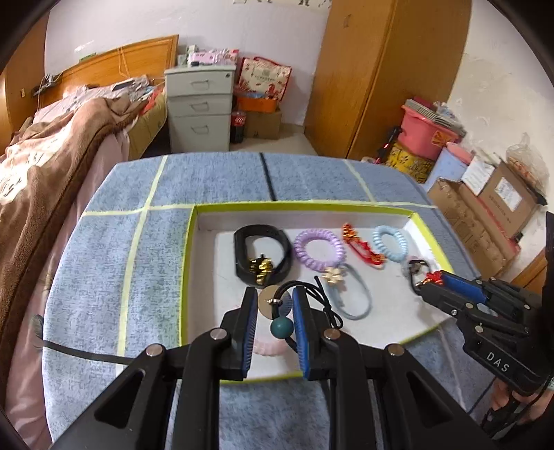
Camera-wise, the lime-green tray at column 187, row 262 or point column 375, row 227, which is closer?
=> lime-green tray at column 187, row 262
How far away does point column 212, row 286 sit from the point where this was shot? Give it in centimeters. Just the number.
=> 17.0
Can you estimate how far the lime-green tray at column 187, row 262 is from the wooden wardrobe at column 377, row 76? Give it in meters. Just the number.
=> 1.051
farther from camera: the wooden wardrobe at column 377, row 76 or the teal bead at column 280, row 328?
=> wooden wardrobe
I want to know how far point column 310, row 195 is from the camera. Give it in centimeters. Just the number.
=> 27.0
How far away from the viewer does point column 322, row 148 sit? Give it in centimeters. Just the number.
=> 130.3
